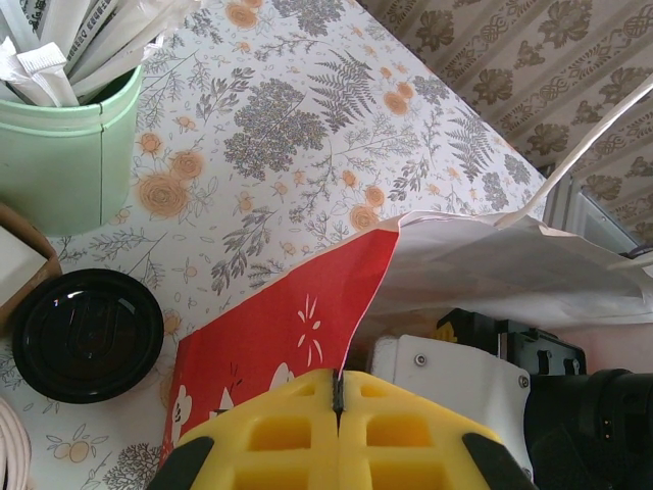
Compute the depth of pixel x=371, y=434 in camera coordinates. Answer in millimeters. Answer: 71 mm
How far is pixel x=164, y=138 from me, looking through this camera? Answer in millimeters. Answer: 389 mm
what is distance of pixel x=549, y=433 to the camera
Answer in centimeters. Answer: 17.1 cm
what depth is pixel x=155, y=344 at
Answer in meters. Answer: 0.291 m
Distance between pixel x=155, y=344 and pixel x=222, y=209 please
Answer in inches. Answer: 5.8 in
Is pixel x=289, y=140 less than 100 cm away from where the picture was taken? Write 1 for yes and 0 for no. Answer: 1
